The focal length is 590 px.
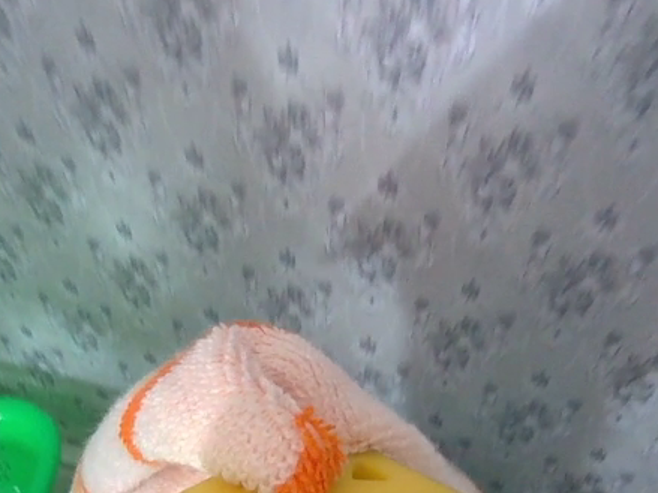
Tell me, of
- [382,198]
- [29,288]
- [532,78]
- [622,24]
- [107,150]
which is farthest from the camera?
[29,288]

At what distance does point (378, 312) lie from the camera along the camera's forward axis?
0.388 metres

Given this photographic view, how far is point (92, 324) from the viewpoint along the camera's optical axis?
46.2cm

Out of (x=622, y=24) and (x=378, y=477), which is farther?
(x=622, y=24)

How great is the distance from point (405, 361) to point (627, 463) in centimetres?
17.7

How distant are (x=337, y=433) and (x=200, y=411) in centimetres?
2.0

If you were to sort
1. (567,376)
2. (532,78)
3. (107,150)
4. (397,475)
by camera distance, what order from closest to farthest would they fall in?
(397,475)
(532,78)
(107,150)
(567,376)

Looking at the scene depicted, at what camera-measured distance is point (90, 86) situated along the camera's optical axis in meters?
0.335

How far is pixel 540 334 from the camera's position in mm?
370

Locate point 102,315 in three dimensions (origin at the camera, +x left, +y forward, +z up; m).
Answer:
(0.179, 0.453, -0.054)

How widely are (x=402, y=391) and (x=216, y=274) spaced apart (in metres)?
0.159

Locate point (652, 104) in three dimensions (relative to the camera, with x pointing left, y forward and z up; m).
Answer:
(-0.150, 0.277, 0.066)

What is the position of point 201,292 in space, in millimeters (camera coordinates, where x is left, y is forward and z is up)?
(91, 414, -33)

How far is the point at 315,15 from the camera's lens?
0.285m

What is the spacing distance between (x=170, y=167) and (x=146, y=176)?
0.020 metres

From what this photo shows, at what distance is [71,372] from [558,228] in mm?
418

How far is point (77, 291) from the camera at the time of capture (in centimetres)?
44.2

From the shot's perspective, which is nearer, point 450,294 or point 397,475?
point 397,475

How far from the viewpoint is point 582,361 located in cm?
37.5

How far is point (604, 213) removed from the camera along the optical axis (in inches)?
12.33

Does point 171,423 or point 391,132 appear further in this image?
point 391,132

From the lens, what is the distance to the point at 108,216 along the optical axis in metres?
0.390

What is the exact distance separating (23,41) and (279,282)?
210 millimetres
